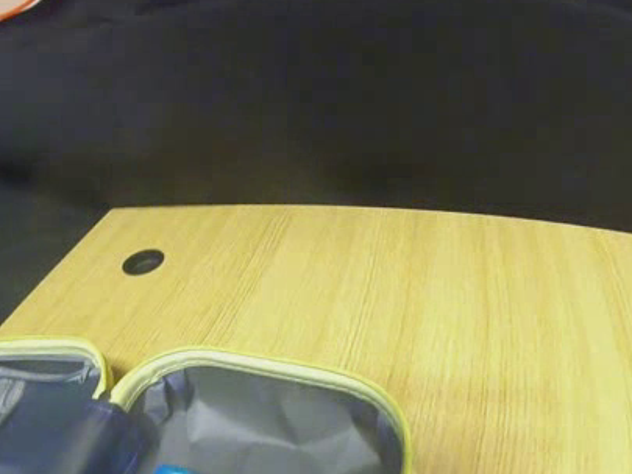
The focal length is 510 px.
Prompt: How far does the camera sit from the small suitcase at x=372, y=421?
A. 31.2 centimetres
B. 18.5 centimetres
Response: A.

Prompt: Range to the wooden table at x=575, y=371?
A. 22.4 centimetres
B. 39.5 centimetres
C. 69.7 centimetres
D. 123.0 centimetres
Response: B.

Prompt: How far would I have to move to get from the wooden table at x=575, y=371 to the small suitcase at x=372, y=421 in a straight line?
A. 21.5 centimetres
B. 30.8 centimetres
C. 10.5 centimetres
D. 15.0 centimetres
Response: A.

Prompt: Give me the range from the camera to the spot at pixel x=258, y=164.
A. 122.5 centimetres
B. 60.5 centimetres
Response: B.

